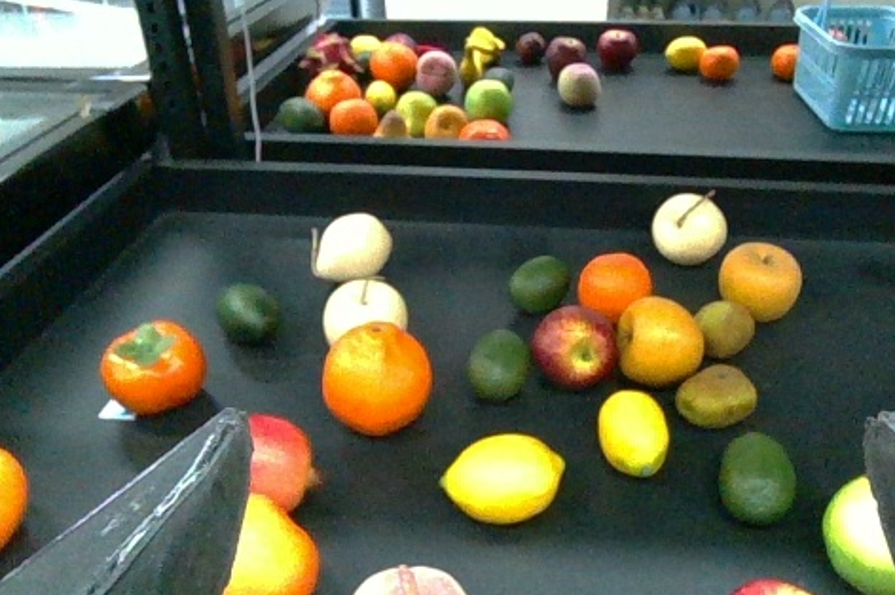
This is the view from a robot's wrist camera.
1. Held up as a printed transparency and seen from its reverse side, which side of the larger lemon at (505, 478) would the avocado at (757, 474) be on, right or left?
left
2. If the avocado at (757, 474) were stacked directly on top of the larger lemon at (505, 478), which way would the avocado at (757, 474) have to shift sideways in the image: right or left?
left
